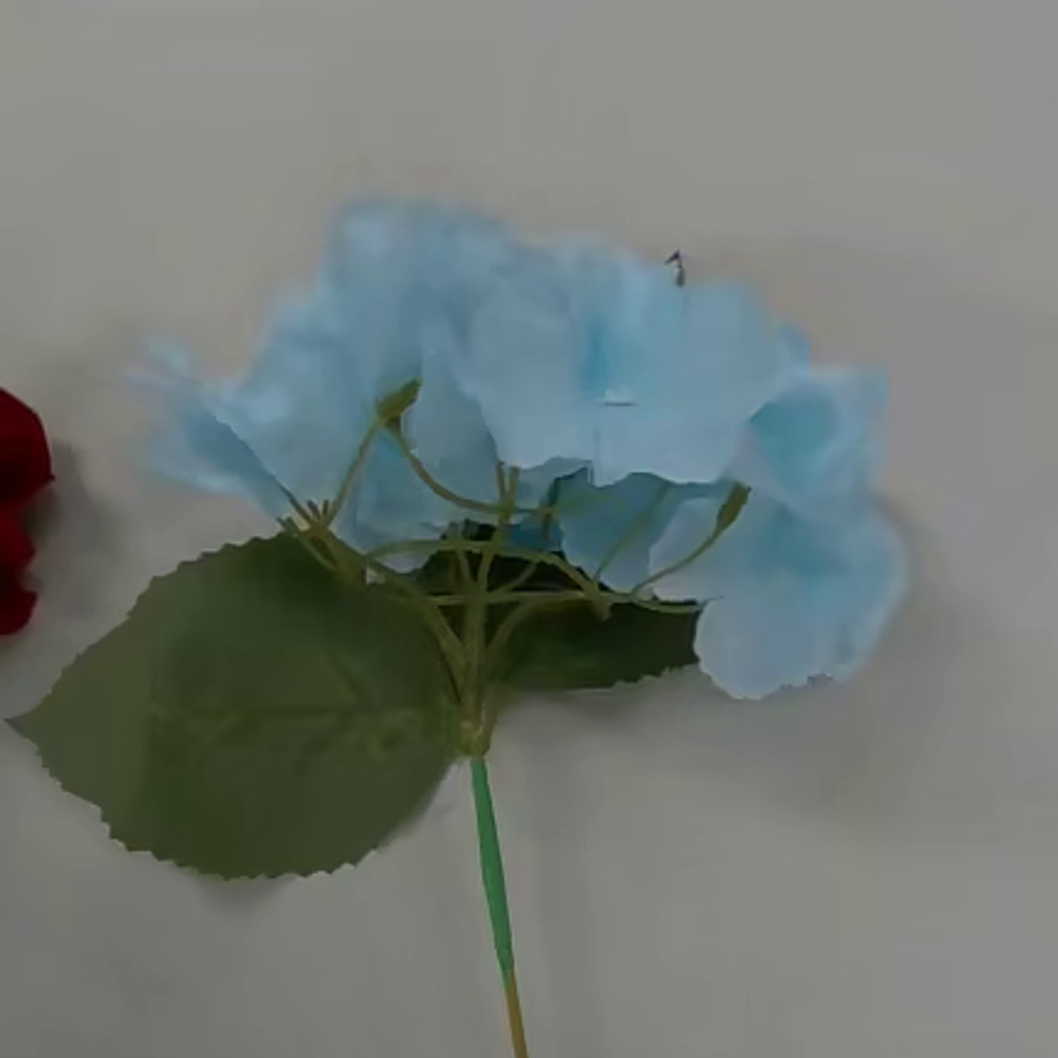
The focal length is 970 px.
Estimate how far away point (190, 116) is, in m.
0.315
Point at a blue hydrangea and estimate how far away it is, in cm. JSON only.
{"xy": [638, 412], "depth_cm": 16.2}
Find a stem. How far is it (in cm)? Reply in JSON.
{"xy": [490, 850], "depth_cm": 22.5}
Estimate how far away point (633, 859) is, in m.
0.226
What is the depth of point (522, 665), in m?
0.235
